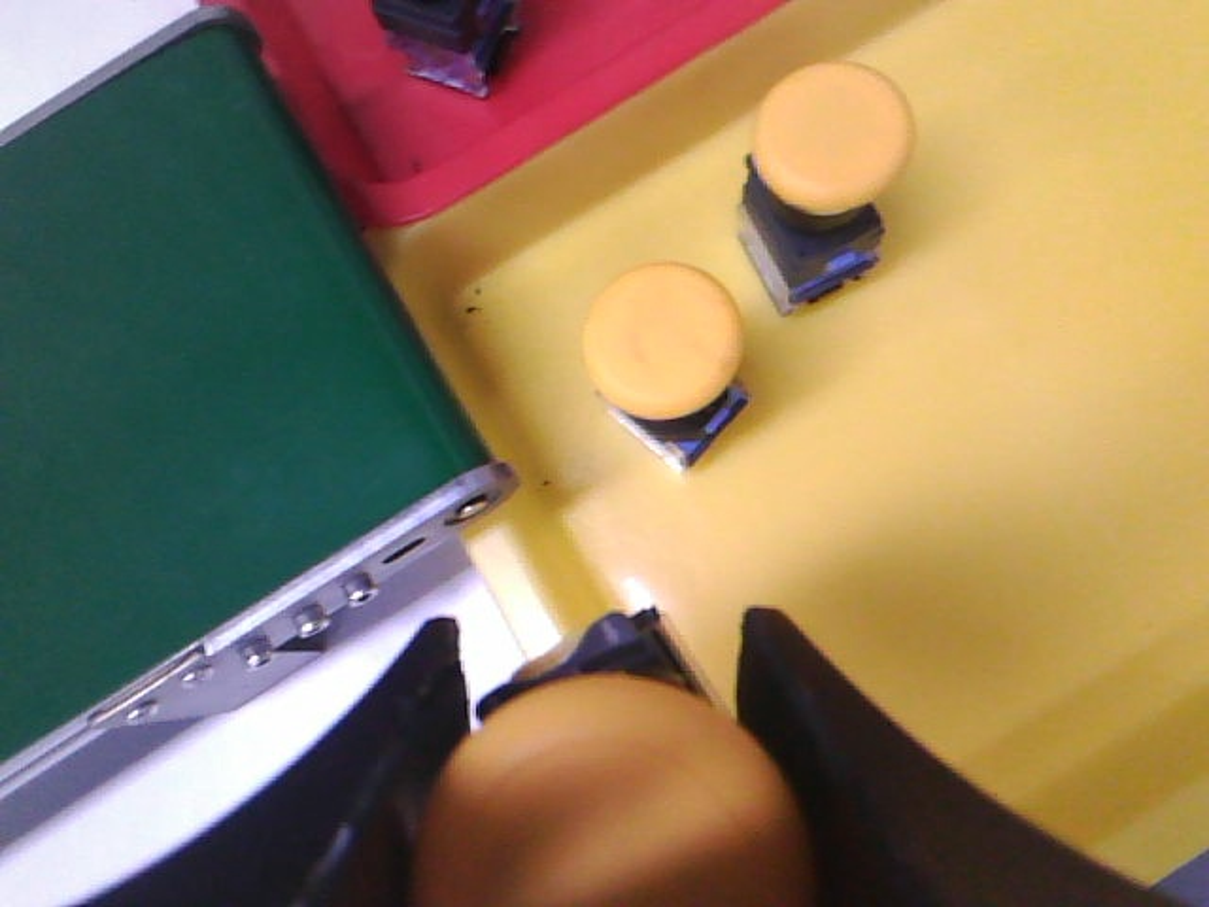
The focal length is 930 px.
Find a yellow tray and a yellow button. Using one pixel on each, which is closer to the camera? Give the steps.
Yellow tray: at (958, 477), depth ≈ 27.6 cm
Yellow button: at (834, 123), depth ≈ 22.2 cm
Compare the depths: 22.2 < 27.6
Answer: yellow button
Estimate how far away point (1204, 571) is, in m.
0.26
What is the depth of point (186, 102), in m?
0.26
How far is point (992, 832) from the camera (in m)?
0.07
